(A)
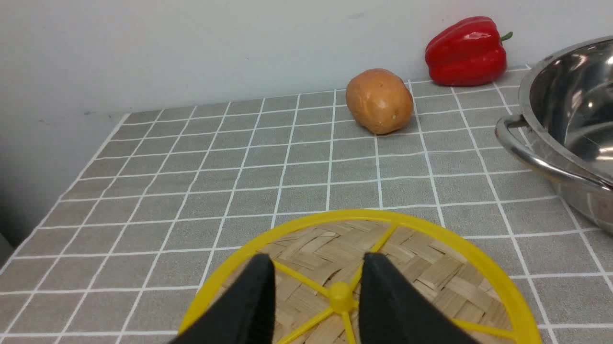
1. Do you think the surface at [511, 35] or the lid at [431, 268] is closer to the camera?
The lid at [431, 268]
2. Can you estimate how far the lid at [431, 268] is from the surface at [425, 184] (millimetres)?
About 108 mm
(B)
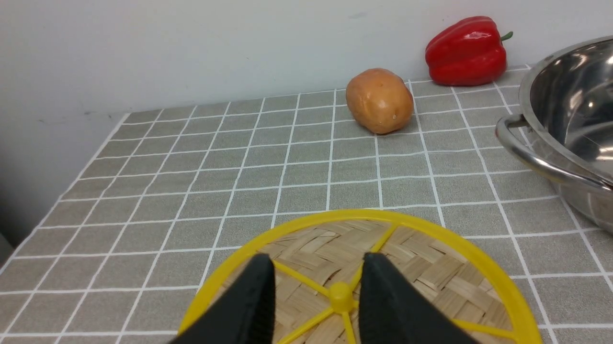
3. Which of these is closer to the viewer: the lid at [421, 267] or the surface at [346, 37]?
The lid at [421, 267]
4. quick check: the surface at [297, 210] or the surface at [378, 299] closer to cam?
The surface at [378, 299]
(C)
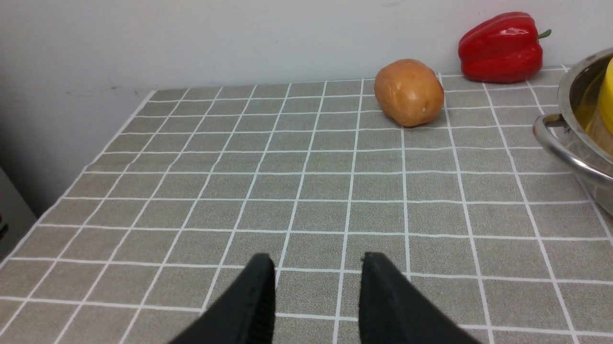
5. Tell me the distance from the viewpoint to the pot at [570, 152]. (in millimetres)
About 241 mm
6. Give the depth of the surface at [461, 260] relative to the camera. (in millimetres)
About 283 mm
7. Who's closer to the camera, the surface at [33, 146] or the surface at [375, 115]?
The surface at [375, 115]
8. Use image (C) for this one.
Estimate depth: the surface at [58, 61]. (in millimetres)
About 534 mm
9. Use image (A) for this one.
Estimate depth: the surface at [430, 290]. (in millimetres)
About 249 mm
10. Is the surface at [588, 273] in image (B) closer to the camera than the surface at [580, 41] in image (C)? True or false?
True
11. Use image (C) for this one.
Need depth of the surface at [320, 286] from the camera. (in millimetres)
About 275 mm
